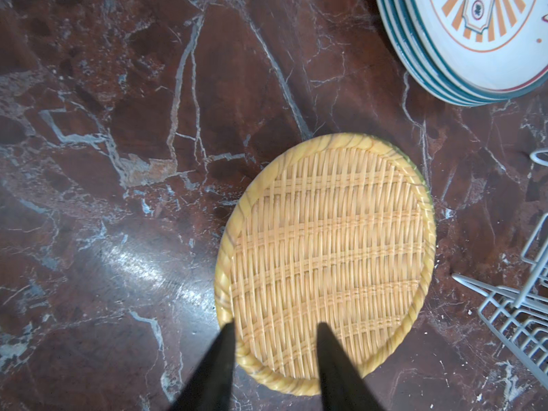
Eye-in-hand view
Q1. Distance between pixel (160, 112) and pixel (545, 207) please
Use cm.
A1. around 42.1 cm

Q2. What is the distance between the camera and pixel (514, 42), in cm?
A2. around 18.5 cm

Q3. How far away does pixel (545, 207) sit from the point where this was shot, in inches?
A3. around 10.7 in

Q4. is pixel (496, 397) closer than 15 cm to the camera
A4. nope

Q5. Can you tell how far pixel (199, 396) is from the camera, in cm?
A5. around 6.1 cm

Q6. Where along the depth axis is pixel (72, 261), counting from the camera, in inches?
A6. around 5.9 in

